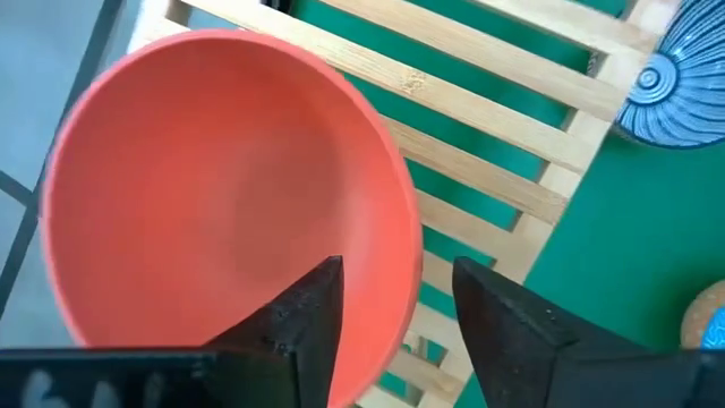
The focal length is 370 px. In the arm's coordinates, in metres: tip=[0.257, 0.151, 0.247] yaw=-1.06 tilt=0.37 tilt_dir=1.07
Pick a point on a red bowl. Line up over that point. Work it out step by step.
Red bowl: pixel (215, 204)
Where the gripper would land: (403, 265)
Offset right in the picture ≈ -0.095 m
Offset up in the picture ≈ 0.018 m
Picture right, in the arm's axes = (cos(yaw), sin(yaw)) = (cos(-1.06), sin(-1.06)) = (0.489, -0.872)
Picture up, in the arm's axes = (-sin(yaw), cos(yaw)) = (0.872, 0.489)
Move = offset right · picture right + offset up · picture up = -0.095 · (0.489, -0.872) + 0.018 · (0.872, 0.489) = (-0.031, 0.092) m
Target = tip + move = (0.257, 0.151) + (-0.031, 0.092) = (0.226, 0.243) m
Distance to move = √((-0.031)² + 0.092²) = 0.097 m
Lined up before moving (within 0.02 m)? 0.097 ≥ 0.02, so no
